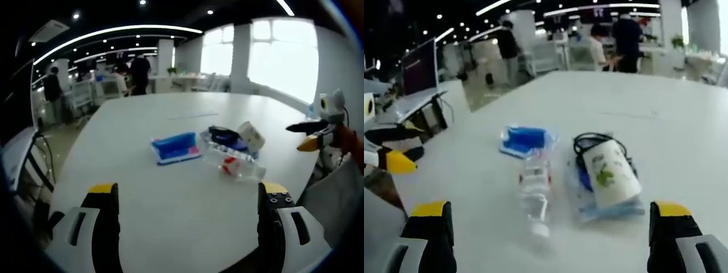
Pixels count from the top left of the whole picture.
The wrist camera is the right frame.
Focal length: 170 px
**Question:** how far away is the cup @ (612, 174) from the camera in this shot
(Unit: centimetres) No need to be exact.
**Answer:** roughly 20 centimetres

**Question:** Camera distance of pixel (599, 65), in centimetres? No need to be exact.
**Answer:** roughly 217 centimetres

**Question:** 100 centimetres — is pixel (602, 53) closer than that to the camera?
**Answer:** no

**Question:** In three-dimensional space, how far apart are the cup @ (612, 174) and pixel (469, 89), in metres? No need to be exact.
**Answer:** roughly 5.05 metres

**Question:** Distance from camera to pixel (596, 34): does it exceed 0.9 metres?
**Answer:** yes

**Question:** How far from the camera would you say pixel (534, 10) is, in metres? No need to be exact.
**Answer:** roughly 4.29 metres

